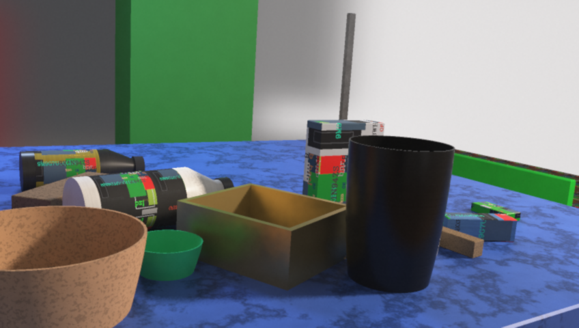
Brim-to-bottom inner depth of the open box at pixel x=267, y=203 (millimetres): 46
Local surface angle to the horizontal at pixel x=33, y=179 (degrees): 78
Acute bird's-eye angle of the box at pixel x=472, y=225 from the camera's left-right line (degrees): 7
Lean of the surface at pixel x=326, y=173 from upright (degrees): 0
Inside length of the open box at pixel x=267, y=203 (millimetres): 119
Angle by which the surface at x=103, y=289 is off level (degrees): 80
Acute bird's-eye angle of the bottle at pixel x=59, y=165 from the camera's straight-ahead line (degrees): 59
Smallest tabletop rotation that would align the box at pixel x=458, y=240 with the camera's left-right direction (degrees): 52
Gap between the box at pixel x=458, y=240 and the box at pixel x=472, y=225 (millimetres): 7
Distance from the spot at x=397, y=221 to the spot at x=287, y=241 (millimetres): 90
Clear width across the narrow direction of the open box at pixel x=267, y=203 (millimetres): 100
